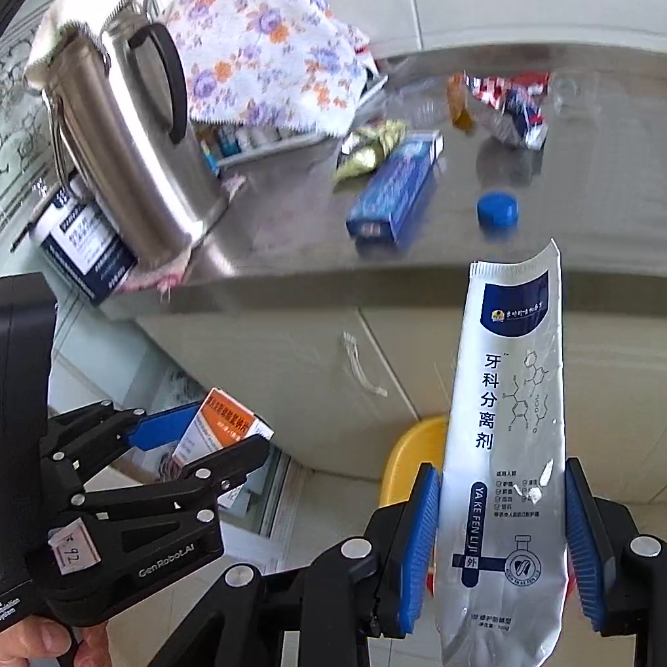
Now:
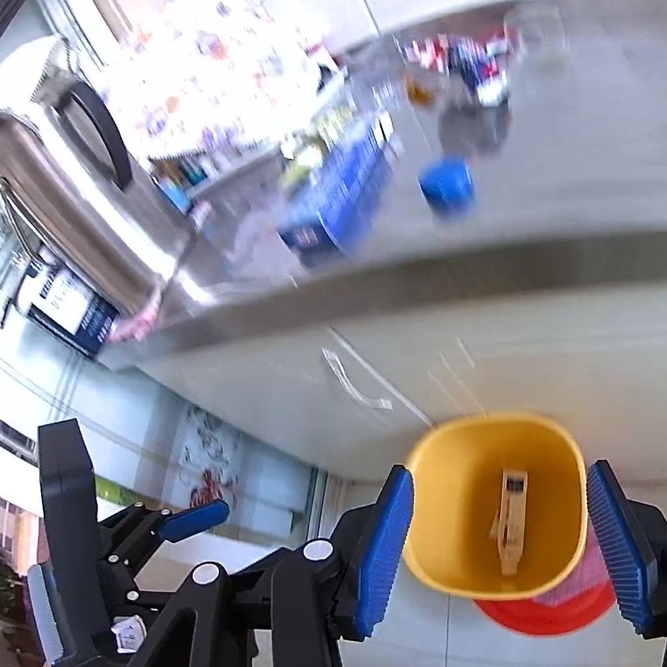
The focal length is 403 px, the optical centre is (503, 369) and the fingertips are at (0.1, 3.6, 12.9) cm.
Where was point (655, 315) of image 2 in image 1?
[638, 341]
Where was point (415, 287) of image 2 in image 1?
[452, 290]
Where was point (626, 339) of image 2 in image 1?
[610, 358]
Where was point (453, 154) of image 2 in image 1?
[492, 181]
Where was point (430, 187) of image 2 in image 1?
[484, 211]
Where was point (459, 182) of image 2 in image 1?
[509, 212]
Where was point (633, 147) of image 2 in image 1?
[642, 203]
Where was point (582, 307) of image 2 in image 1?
[581, 327]
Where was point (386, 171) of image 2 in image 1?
[432, 185]
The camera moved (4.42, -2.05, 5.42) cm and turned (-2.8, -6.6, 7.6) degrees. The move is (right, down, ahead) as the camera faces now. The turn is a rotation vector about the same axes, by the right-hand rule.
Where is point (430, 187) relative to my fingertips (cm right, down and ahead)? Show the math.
Same point in image 1: (484, 211)
Lens distortion: large, but it has little effect on this depth
Corrected for the turn = (484, 211) rotated by (2.8, 6.6, -7.6) degrees = (508, 189)
Disparity in x = 508 − 430 = 78 px
Pixels from centre = 508 − 503 = 5 px
Depth = (focal length × move right − pixels from centre × move ahead) / disparity = (403 × 4.42 − 5 × 5.42) / 78 = (1781.26 − 27.1) / 78 = 1754.16 / 78 = 22.5 cm
Right of the camera ≈ -4.4 cm
Down from the camera ≈ -11.0 cm
Offset = (right, down, depth) − fingertips = (-4.4, -11.0, 22.5) − (0.1, 3.6, 12.9) = (-4.5, -14.6, 9.6) cm
Between the fingers? no
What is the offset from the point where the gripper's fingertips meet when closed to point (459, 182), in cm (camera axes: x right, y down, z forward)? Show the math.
Same point in image 1: (509, 212)
Lens distortion: large, but it has little effect on this depth
Corrected for the turn = (509, 212) rotated by (2.8, 6.6, -7.6) degrees = (533, 185)
Disparity in x = 533 − 459 = 74 px
Pixels from centre = 533 − 503 = 30 px
Depth = (focal length × move right − pixels from centre × move ahead) / disparity = (403 × 4.42 − 30 × 5.42) / 74 = (1781.26 − 162.6) / 74 = 1618.66 / 74 = 21.9 cm
Right of the camera ≈ -2.6 cm
Down from the camera ≈ -11.0 cm
Offset = (right, down, depth) − fingertips = (-2.6, -11.0, 21.9) − (0.1, 3.6, 12.9) = (-2.7, -14.6, 9.0) cm
Between the fingers? no
